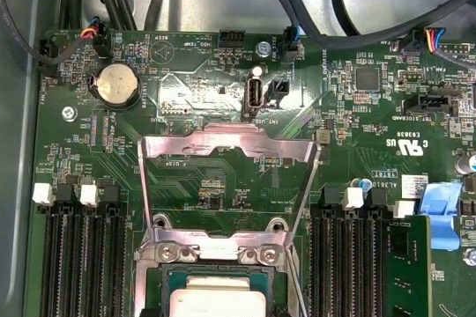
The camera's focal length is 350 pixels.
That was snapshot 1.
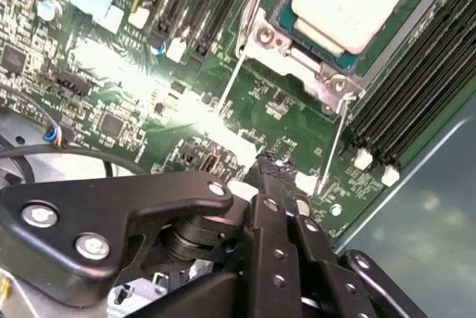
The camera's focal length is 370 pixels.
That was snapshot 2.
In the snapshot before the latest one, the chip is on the right.
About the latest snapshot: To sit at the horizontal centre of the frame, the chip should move right.
